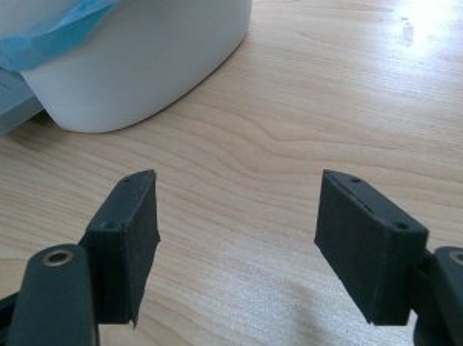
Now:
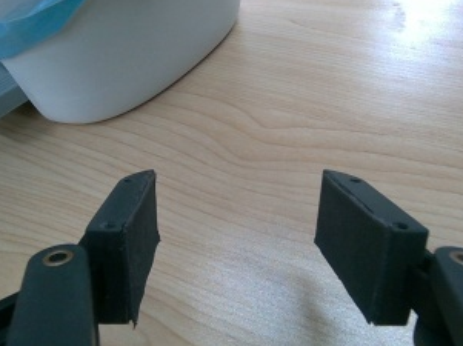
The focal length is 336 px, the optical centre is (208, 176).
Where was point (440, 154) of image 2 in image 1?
[449, 169]
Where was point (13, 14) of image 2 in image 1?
[35, 29]
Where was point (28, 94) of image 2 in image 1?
[44, 104]
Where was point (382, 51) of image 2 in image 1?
[391, 65]
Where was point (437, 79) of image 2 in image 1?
[446, 94]
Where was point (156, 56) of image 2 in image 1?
[169, 68]
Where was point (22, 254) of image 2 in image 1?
hidden
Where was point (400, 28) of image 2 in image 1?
[408, 42]
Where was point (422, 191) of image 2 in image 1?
[432, 206]
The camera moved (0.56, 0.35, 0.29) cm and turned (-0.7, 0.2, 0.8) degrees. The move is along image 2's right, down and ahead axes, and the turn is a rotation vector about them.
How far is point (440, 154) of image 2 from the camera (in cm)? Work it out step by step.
Match in image 1: (449, 169)
Lens distortion: small
Without the rotation = (449, 169) rotated by (0.7, -0.2, -0.8) degrees = (447, 162)
Disparity in y = 162 - 154 = 8 px, too small to triangulate
Depth by eye ~ 15.4 cm
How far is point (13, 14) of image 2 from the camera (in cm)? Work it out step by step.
Match in image 1: (35, 29)
Lens distortion: small
Without the rotation = (35, 29) rotated by (0.7, -0.2, -0.8) degrees = (30, 26)
Disparity in x = 30 - 13 = 17 px
Pixels from centre = 30 - 208 = -178 px
Depth = (focal length * move right - pixels from centre * move ahead) / disparity = (336 * 0.56 - (-178) * 0.29) / 17 = (188.16 - (-51.62)) / 17 = 239.78 / 17 = 14.1 cm
